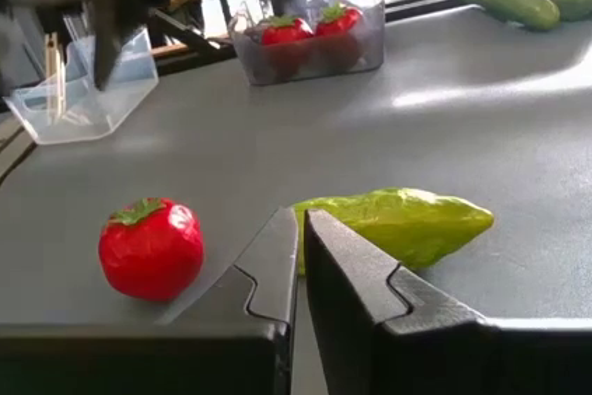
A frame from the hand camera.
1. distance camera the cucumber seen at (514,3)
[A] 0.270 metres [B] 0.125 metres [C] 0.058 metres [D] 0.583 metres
D
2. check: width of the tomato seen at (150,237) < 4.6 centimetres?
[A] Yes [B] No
B
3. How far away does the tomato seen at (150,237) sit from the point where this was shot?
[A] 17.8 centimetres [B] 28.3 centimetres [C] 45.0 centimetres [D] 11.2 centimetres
B
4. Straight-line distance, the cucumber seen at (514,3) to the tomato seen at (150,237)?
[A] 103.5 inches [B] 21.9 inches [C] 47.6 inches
B
